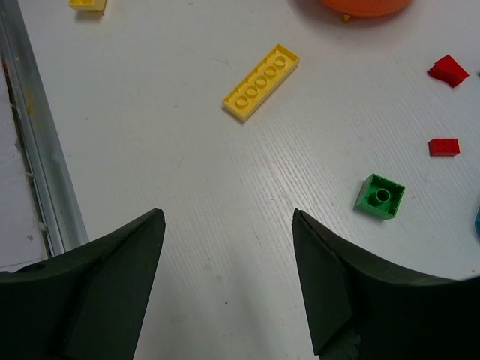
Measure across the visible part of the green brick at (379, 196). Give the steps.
Actual span ~ 3.5 cm
Endpoints: (373, 214), (386, 179)
Apparent span = sqrt((386 - 373)**2 + (214 - 179)**2) = 37 px
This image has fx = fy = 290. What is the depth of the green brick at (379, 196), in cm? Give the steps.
Distance from the camera = focal length * actual span / apparent span = 290 * 3.5 / 37 = 27.4 cm
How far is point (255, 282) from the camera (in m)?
0.276
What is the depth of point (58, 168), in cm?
32.3
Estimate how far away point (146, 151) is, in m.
0.317
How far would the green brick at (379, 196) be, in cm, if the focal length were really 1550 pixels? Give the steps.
Distance from the camera = focal length * actual span / apparent span = 1550 * 3.5 / 37 = 146.6 cm
